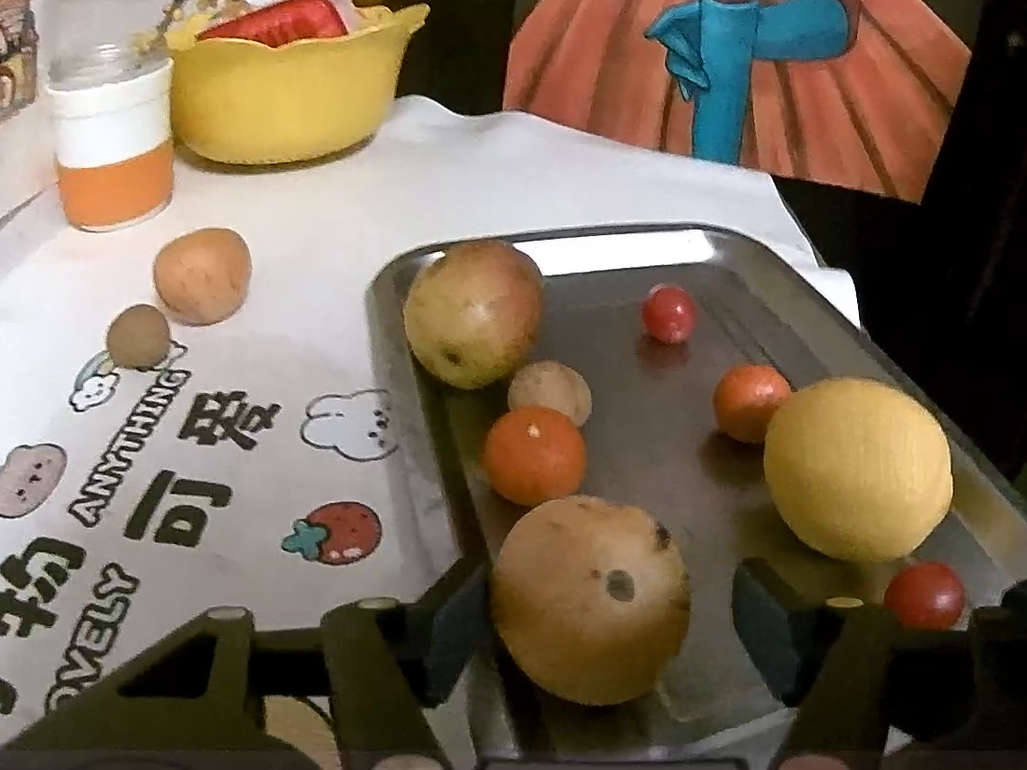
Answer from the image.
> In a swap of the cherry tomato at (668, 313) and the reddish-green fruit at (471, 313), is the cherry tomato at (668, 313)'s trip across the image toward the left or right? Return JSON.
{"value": "left"}
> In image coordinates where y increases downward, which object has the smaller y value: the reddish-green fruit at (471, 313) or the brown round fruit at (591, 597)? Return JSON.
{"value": "the reddish-green fruit"}
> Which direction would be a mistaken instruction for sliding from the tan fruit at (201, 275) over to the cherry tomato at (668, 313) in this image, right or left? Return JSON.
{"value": "left"}
